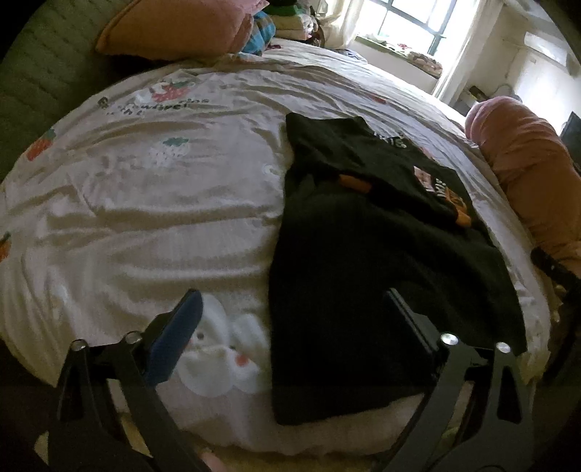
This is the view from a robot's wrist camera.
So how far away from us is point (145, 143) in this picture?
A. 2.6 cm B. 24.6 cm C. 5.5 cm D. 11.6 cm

B

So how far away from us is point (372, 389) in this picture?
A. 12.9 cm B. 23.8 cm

A

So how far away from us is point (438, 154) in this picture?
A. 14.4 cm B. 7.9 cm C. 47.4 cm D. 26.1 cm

C

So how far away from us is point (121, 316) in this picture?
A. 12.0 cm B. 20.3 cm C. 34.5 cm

A

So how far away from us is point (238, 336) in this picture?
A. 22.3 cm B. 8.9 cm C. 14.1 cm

C

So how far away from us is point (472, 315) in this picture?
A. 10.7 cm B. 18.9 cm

B

